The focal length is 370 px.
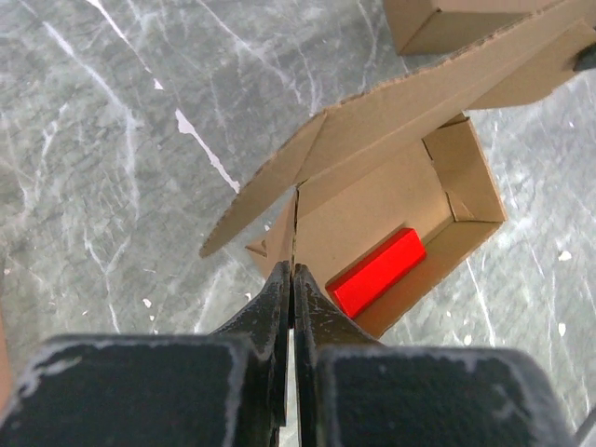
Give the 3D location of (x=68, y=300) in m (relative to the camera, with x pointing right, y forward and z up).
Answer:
(-0.154, 0.242, -0.050)

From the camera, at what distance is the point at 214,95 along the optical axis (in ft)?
0.958

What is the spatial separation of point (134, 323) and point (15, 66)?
20.2 cm

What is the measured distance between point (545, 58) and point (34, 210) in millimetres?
326

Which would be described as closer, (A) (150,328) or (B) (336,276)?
(A) (150,328)

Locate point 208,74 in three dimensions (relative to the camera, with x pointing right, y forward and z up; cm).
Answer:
(-7.2, 29.4, 12.3)

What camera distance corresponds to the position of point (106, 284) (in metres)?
0.250

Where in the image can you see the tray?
[466,177]

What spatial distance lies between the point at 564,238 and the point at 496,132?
127 millimetres

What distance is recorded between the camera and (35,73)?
26.0cm

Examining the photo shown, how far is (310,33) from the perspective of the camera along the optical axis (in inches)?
12.78

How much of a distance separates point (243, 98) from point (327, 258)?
0.147 meters

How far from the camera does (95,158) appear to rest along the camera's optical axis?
0.856 ft

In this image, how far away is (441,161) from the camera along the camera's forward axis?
307 mm

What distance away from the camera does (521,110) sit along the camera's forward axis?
1.231 ft

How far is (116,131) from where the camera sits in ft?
0.879

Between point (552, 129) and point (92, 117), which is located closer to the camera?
point (92, 117)

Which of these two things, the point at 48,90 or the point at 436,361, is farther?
the point at 48,90
